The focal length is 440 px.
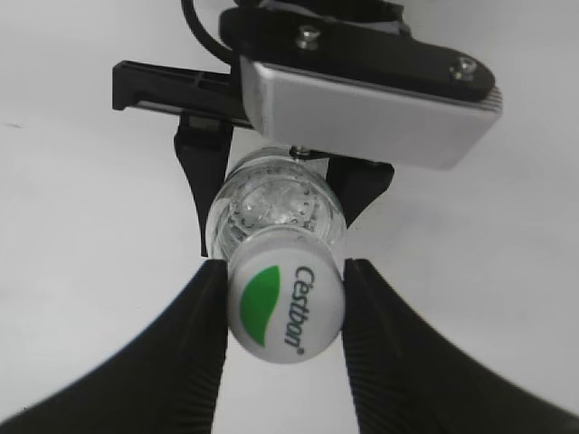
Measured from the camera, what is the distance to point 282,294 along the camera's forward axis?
0.357 ft

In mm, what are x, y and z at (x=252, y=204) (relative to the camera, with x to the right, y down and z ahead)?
(-15, 2, 175)

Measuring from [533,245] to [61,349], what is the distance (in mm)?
319

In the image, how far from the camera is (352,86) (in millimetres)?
116

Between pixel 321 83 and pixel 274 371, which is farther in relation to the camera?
pixel 274 371

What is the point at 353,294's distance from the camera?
0.10 meters

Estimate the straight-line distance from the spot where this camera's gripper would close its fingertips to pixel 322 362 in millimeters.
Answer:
204

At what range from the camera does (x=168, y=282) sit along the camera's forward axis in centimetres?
28.9

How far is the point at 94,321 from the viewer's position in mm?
291

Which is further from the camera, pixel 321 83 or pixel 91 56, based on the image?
pixel 91 56

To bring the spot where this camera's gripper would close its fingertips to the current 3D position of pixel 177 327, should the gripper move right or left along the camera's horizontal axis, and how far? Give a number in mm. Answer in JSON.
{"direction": "left", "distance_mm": 20}

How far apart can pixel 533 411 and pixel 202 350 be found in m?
0.06

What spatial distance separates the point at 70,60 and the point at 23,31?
0.097 feet

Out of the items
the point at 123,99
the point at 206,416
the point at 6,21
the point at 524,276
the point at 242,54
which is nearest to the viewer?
the point at 206,416

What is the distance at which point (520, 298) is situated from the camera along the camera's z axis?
0.997ft

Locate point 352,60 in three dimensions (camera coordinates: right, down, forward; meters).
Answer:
(0.016, -0.037, 0.117)

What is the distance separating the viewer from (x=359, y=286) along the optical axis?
100mm

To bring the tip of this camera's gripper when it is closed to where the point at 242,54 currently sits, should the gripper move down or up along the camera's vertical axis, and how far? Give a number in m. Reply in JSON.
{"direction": "up", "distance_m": 0.063}

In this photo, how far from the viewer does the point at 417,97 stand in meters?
0.12

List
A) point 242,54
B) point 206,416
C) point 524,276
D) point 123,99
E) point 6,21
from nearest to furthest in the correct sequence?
point 206,416, point 242,54, point 123,99, point 6,21, point 524,276

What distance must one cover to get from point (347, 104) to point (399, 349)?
0.215 ft

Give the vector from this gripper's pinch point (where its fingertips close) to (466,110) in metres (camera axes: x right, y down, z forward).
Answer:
(0.049, -0.050, 0.001)

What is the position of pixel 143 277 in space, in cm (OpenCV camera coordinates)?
(-9.6, 5.0, 28.8)

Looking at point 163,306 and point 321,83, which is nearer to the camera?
point 321,83

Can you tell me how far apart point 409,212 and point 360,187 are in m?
0.10

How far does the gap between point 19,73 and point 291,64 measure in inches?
8.71

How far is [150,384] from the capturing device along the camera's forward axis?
6.7cm
